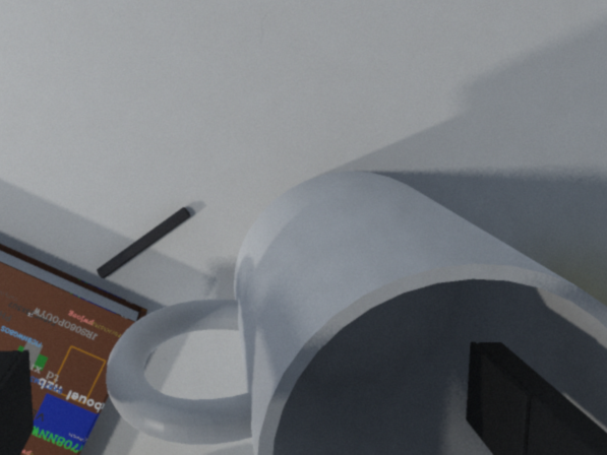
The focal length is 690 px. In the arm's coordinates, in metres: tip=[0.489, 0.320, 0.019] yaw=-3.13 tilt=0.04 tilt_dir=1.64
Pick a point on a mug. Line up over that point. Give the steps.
Mug: pixel (393, 346)
Going straight down, the gripper lands at: (240, 305)
Offset right in the image ≈ 0.057 m
Offset up in the image ≈ -0.024 m
Image right, in the arm's axes = (cos(yaw), sin(yaw)) = (cos(-3.13), sin(-3.13)) = (-1.000, -0.012)
Image up, in the arm's axes = (-sin(yaw), cos(yaw)) = (0.012, -1.000)
Move = offset right × image right + offset up × image up = 0.057 × (-1.000, -0.012) + (-0.024) × (0.012, -1.000) = (-0.057, 0.023) m
New position = tip + move = (0.489, 0.320) + (-0.057, 0.023) = (0.432, 0.343) m
Distance to move = √((-0.057)² + 0.023²) = 0.061 m
Lined up before moving (within 0.02 m)? 0.061 ≥ 0.02, so no
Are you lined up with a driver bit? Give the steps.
Driver bit: pixel (143, 243)
Going straight down, the gripper lands at: (240, 305)
Offset right in the image ≈ -0.033 m
Offset up in the image ≈ 0.016 m
Image right, in the arm's axes = (cos(yaw), sin(yaw)) = (cos(-3.13), sin(-3.13)) = (-1.000, -0.012)
Image up, in the arm's axes = (-sin(yaw), cos(yaw)) = (0.012, -1.000)
Move = offset right × image right + offset up × image up = -0.033 × (-1.000, -0.012) + 0.016 × (0.012, -1.000) = (0.033, -0.016) m
New position = tip + move = (0.489, 0.320) + (0.033, -0.016) = (0.522, 0.304) m
Distance to move = √(0.033² + (-0.016)²) = 0.037 m
Lined up (within 0.02 m)? 0.037 ≥ 0.02, so no
